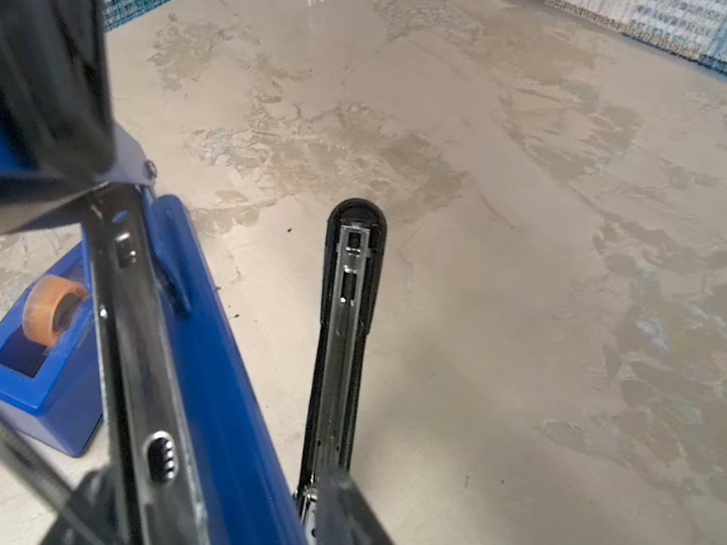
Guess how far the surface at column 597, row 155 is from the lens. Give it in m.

The depth is 0.469 m.

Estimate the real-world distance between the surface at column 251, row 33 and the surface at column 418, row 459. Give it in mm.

Roughly 435 mm in a straight line.

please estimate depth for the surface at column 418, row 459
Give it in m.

Close to 0.330 m.

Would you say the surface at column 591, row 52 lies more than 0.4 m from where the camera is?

Yes.

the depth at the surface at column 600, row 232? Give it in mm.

About 428 mm from the camera.

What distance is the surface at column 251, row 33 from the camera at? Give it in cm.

It's 55.6 cm away.

